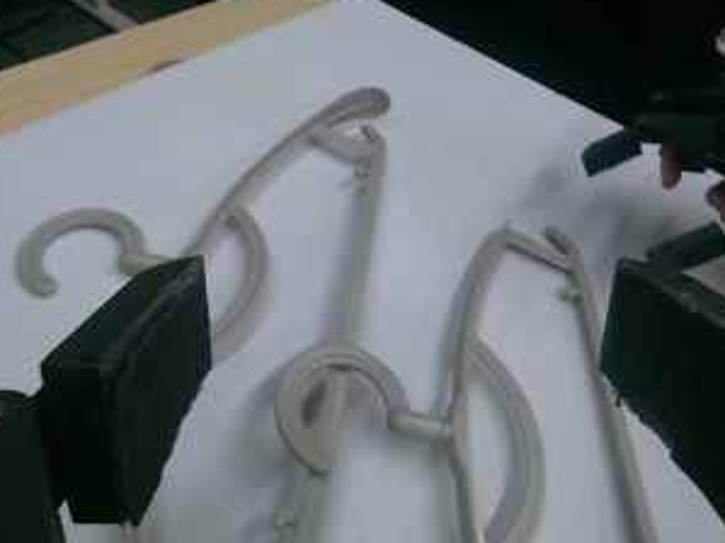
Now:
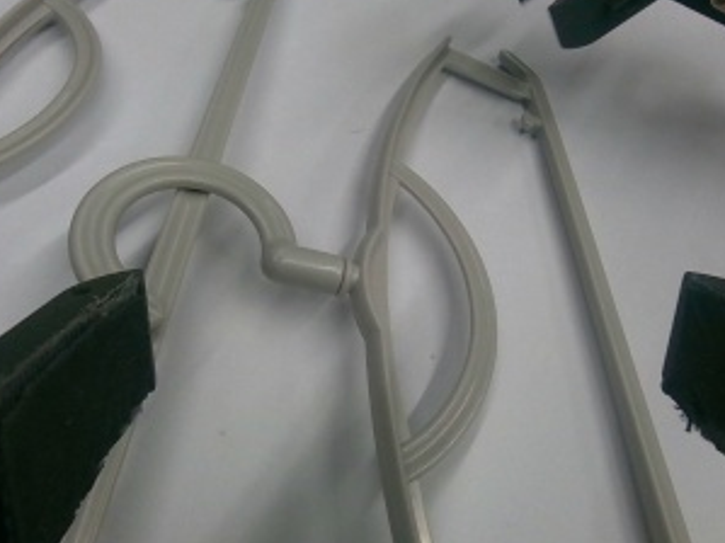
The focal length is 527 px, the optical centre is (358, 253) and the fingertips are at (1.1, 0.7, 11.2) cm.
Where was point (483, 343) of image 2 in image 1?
[535, 480]
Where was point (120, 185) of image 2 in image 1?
[299, 369]
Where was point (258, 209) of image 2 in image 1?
[383, 381]
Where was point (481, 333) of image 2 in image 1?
[534, 472]
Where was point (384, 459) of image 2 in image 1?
out of view
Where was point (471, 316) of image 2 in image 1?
[526, 456]
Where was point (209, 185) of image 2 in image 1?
[351, 364]
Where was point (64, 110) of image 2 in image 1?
[248, 297]
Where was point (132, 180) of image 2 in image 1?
[305, 364]
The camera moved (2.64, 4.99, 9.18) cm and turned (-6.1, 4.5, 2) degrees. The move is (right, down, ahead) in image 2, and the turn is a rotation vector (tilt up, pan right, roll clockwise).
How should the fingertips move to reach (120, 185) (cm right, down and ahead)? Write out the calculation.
Same point in image 1: (299, 369)
Lens distortion: small
With the camera's turn undone = (299, 369) rotated by (6.1, -4.5, -2) degrees = (261, 315)
Disparity in x = 261 - 120 = 141 px
Pixels from centre = 261 - 358 = -97 px
Depth = (focal length * move right - pixels from centre * move ahead) / disparity = (527 * 2.64 - (-97) * 9.18) / 141 = (1391.28 - (-890.46)) / 141 = 2281.74 / 141 = 16.2 cm
Right of the camera = (x - centre x) * depth / focal length = (120 - 358) * 16.2 / 527 = -7.3 cm
Down from the camera = (y - centre y) * depth / focal length = (185 - 253) * 16.2 / 527 = -2.1 cm
Offset = (right, down, depth) - fingertips = (-7.3, -2.1, 16.2) - (1.1, 0.7, 11.2) = (-8.4, -2.8, 5.0) cm
Between the fingers? no
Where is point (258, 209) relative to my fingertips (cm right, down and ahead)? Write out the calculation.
Same point in image 1: (383, 381)
Lens distortion: small
With the camera's turn undone = (383, 381) rotated by (6.1, -4.5, -2) degrees = (345, 323)
Disparity in y = 323 - 209 = 114 px
Pixels from centre = 323 - 253 = 70 px
Depth = (focal length * move down - pixels from centre * move ahead) / disparity = (527 * 4.99 - 70 * 9.18) / 114 = (2629.73 - 642.6) / 114 = 1987.13 / 114 = 17.4 cm
Right of the camera = (x - centre x) * depth / focal length = (258 - 358) * 17.4 / 527 = -3.3 cm
Down from the camera = (y - centre y) * depth / focal length = (209 - 253) * 17.4 / 527 = -1.5 cm
Offset = (right, down, depth) - fingertips = (-3.3, -1.5, 17.4) - (1.1, 0.7, 11.2) = (-4.4, -2.2, 6.2) cm
Between the fingers? no
